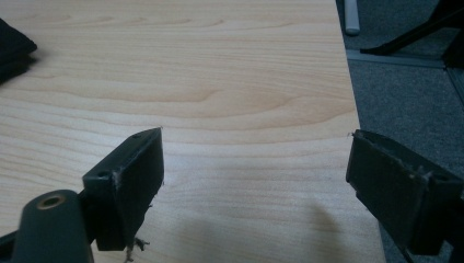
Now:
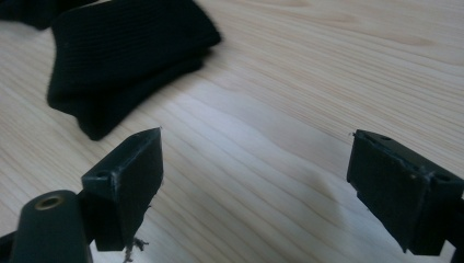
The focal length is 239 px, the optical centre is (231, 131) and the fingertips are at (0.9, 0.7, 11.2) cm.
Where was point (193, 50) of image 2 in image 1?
[10, 56]
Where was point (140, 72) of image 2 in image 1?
out of view
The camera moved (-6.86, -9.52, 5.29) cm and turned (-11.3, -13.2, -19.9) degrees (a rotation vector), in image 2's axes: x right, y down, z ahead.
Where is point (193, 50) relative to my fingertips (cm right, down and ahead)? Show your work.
In image 1: (10, 56)
Lens distortion: small
Corrected for the turn = (10, 56) rotated by (11.3, 13.2, 19.9) degrees = (120, -43)
Parallax in y = -43 - 50 = -93 px
Pixels from centre = -43 - 131 = -174 px
Depth = (focal length · move down - pixels from centre · move ahead) / parallax = (239 · (-9.52) - (-174) · 5.29) / (-93) = (-2275.28 - (-920.46)) / (-93) = -1354.82 / (-93) = 14.6 cm
Right of the camera = (x - centre x) · depth / focal length = (193 - 231) · 14.6 / 239 = -2.3 cm
Down from the camera = (y - centre y) · depth / focal length = (50 - 131) · 14.6 / 239 = -4.9 cm
From the fingertips = (right, down, depth) - fingertips = (-2.3, -4.9, 14.6) - (0.9, 0.7, 11.2) = (-3.2, -5.6, 3.4) cm
Is that point where the fingertips would close? no
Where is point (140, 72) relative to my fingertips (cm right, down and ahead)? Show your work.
In image 1: out of view, so can't triangulate
Depth ≈ 14.1 cm
Right of the camera = (x - centre x) · depth / focal length = (140 - 231) · 14.1 / 239 = -5.4 cm
Down from the camera = (y - centre y) · depth / focal length = (72 - 131) · 14.1 / 239 = -3.5 cm
From the fingertips = (right, down, depth) - fingertips = (-5.4, -3.5, 14.1) - (0.9, 0.7, 11.2) = (-6.3, -4.2, 2.9) cm
Is that point where the fingertips would close? no
